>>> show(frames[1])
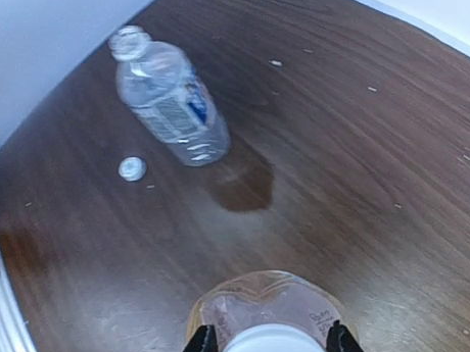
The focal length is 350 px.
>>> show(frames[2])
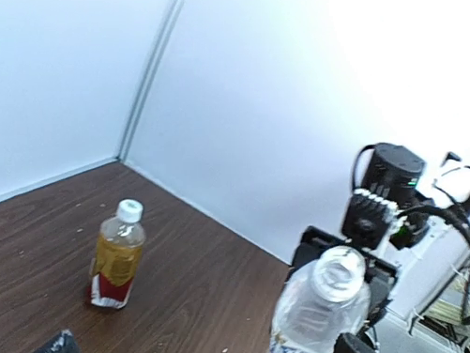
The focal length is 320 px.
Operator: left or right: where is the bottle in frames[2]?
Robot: right
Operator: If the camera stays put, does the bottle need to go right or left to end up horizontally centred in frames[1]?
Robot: right
